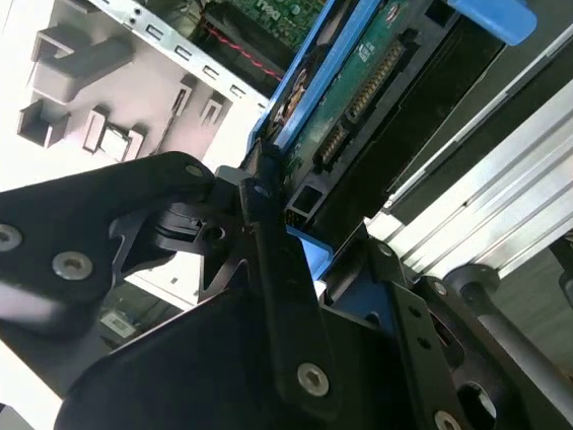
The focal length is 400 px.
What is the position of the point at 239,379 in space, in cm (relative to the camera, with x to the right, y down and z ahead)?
(-0.8, 2.8, 6.9)

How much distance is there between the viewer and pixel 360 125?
0.393 feet

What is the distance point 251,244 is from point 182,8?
0.323 meters

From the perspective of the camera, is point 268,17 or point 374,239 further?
point 268,17

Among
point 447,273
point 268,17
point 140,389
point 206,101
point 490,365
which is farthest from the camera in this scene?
point 447,273

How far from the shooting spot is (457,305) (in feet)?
0.396

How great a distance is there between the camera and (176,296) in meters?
0.629

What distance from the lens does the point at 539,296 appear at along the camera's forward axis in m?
1.752

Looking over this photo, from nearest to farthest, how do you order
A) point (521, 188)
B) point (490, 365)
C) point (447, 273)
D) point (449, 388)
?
1. point (449, 388)
2. point (490, 365)
3. point (521, 188)
4. point (447, 273)

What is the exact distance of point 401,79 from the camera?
0.113m

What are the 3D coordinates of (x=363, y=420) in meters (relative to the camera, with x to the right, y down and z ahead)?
(0.014, 0.036, 0.072)

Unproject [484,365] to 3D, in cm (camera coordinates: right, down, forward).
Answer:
(5.0, 3.8, 10.3)

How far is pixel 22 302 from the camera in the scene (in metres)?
0.063

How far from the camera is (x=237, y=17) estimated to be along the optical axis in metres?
0.335

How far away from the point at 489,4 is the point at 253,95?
20.0cm

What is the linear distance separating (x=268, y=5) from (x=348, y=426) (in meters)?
0.398

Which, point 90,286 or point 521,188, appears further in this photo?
point 521,188

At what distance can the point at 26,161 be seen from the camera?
1.665ft

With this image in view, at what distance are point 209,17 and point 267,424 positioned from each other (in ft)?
0.867

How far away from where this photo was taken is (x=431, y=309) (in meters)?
0.119

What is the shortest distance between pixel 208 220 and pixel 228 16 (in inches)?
10.72

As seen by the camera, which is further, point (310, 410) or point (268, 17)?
point (268, 17)

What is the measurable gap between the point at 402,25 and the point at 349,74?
0.073ft
